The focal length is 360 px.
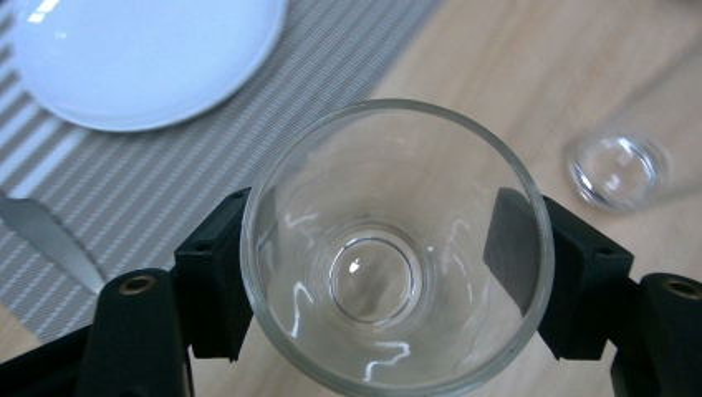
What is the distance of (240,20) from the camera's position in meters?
0.27

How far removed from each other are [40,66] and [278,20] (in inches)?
7.11

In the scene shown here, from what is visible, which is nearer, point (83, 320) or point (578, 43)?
point (83, 320)

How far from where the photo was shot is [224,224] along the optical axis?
0.264ft

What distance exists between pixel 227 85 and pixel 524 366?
252 mm

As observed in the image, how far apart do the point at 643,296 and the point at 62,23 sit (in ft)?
1.25

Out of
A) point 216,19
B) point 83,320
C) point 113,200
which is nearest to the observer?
point 83,320

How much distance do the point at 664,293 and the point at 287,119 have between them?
0.22 m

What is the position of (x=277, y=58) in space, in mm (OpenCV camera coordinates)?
(-54, -103, 264)

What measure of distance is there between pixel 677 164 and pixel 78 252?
387mm

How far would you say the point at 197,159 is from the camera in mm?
245

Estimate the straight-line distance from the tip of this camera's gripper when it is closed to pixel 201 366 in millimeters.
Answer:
164

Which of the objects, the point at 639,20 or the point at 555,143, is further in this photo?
the point at 639,20

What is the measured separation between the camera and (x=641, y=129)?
0.763 ft

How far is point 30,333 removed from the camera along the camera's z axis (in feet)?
0.72

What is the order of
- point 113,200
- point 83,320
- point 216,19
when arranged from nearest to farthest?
point 83,320 < point 113,200 < point 216,19

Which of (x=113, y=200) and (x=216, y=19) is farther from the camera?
(x=216, y=19)

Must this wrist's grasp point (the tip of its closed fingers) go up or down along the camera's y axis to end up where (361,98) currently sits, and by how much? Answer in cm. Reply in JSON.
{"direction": "up", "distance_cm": 7.8}

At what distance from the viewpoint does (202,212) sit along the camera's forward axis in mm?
235

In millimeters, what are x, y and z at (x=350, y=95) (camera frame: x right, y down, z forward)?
(-1, -73, 253)

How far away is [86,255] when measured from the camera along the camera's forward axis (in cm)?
23.0

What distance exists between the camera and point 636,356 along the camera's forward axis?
0.07m

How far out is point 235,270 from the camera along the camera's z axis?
8.0cm

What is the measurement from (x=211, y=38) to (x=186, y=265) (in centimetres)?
24.7

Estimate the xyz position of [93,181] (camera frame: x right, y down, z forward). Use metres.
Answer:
(-0.177, -0.012, 0.246)

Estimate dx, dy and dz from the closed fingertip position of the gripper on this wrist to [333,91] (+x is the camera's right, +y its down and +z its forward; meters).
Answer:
(-0.022, -0.083, 0.141)

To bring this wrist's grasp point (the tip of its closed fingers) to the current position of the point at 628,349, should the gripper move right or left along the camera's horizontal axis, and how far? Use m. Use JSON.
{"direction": "right", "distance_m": 0.043}
